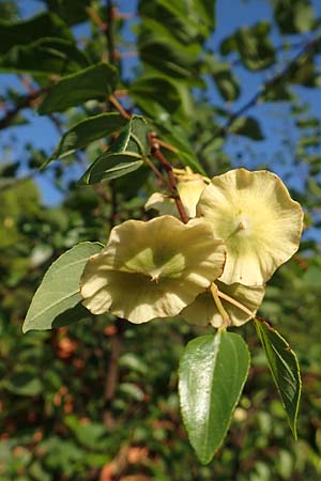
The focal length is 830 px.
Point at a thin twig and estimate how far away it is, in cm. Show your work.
Position in the image: (170, 177)
Edges: (151, 135), (186, 222)
Span in pixels = √((186 - 151)² + (222 - 135)²) = 94 px
Physical span ≈ 1.9 cm
Depth = focal length · physical span / span in pixels = 830 · 1.9 / 94 = 16.8 cm
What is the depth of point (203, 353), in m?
0.14
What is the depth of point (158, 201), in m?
0.16
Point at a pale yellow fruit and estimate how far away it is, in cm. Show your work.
Position in the image: (152, 268)
Edges: (81, 294), (223, 243)
Span in pixels = √((223 - 81)² + (294 - 243)²) = 151 px
Physical span ≈ 2.6 cm
Depth = focal length · physical span / span in pixels = 830 · 2.6 / 151 = 14.3 cm
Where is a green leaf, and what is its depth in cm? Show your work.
Position in the image: (211, 388)
Edges: (200, 461), (220, 331)
Span in pixels = √((220 - 200)² + (461 - 331)²) = 132 px
Physical span ≈ 2.2 cm
Depth = focal length · physical span / span in pixels = 830 · 2.2 / 132 = 13.8 cm
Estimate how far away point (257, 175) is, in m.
0.15
